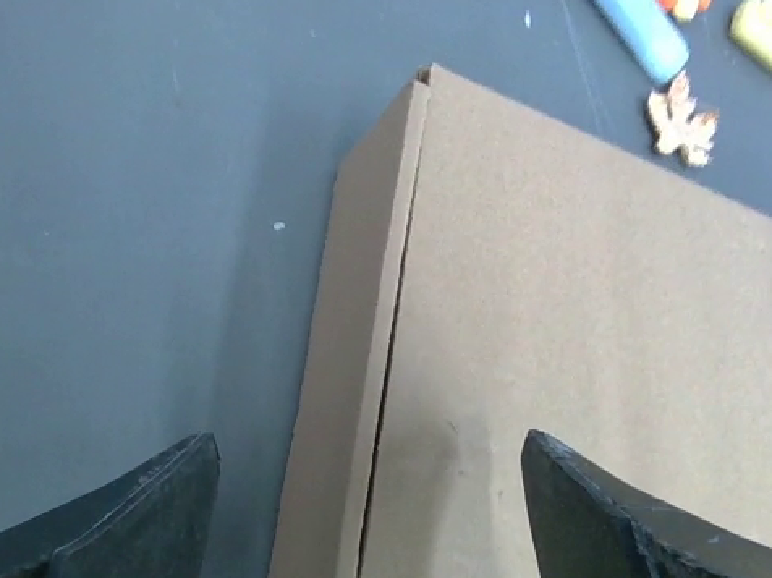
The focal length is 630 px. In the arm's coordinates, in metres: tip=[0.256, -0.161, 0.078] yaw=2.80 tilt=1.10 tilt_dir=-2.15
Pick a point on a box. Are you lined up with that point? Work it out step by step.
Box: pixel (525, 277)
Spot straight below the gripper: (349, 450)
Offset right in the image: about 0.053 m
Offset up in the image: about 0.051 m
Image right, in the arm's axes = (cos(yaw), sin(yaw)) = (cos(2.80), sin(2.80)) = (-0.942, 0.335)
Image up, in the arm's axes = (-sin(yaw), cos(yaw)) = (-0.335, -0.942)
Move = offset right * image right + offset up * image up = 0.053 * (-0.942, 0.335) + 0.051 * (-0.335, -0.942) = (-0.067, -0.030) m
Goal = tip + move = (0.256, -0.161) + (-0.067, -0.030) = (0.189, -0.191) m
Distance to move = sqrt((-0.067)^2 + (-0.030)^2) = 0.073 m
Lined up (within 0.02 m)? 0.073 >= 0.02, so no
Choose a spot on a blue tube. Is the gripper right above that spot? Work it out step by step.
Blue tube: pixel (651, 34)
Spot straight below the gripper: (349, 450)
Offset right in the image: about 0.168 m
Offset up in the image: about 0.198 m
Image right, in the arm's axes = (cos(yaw), sin(yaw)) = (cos(2.80), sin(2.80)) = (-0.942, 0.335)
Image up, in the arm's axes = (-sin(yaw), cos(yaw)) = (-0.335, -0.942)
Move = offset right * image right + offset up * image up = 0.168 * (-0.942, 0.335) + 0.198 * (-0.335, -0.942) = (-0.225, -0.130) m
Goal = tip + move = (0.256, -0.161) + (-0.225, -0.130) = (0.031, -0.291) m
Distance to move = sqrt((-0.225)^2 + (-0.130)^2) = 0.260 m
Lined up (within 0.02 m)? 0.260 >= 0.02, so no
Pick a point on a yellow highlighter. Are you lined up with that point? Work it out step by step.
Yellow highlighter: pixel (766, 29)
Spot straight below the gripper: (349, 450)
Offset right in the image: about 0.250 m
Offset up in the image: about 0.226 m
Image right, in the arm's axes = (cos(yaw), sin(yaw)) = (cos(2.80), sin(2.80)) = (-0.942, 0.335)
Image up, in the arm's axes = (-sin(yaw), cos(yaw)) = (-0.335, -0.942)
Move = offset right * image right + offset up * image up = 0.250 * (-0.942, 0.335) + 0.226 * (-0.335, -0.942) = (-0.311, -0.129) m
Goal = tip + move = (0.256, -0.161) + (-0.311, -0.129) = (-0.055, -0.290) m
Distance to move = sqrt((-0.311)^2 + (-0.129)^2) = 0.337 m
Lined up (within 0.02 m)? 0.337 >= 0.02, so no
